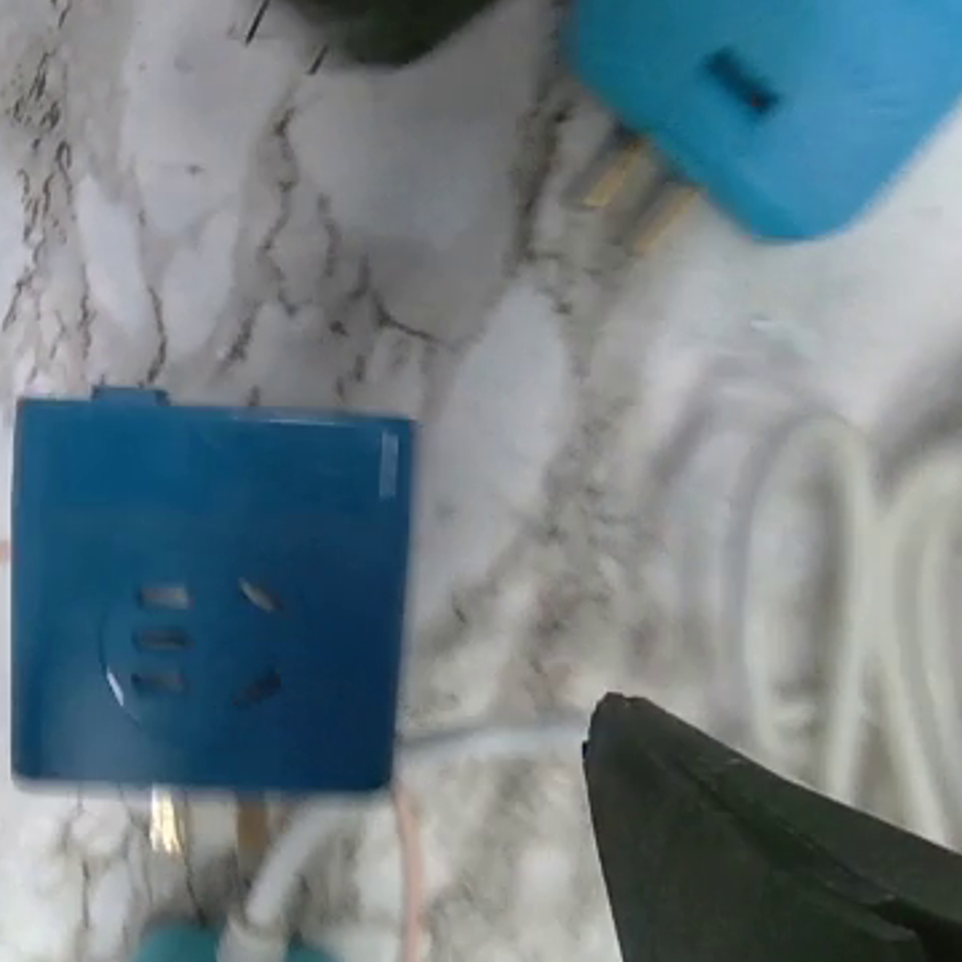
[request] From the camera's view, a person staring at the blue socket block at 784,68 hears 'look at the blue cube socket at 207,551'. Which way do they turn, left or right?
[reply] left
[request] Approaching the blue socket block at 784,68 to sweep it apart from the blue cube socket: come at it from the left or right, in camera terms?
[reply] left
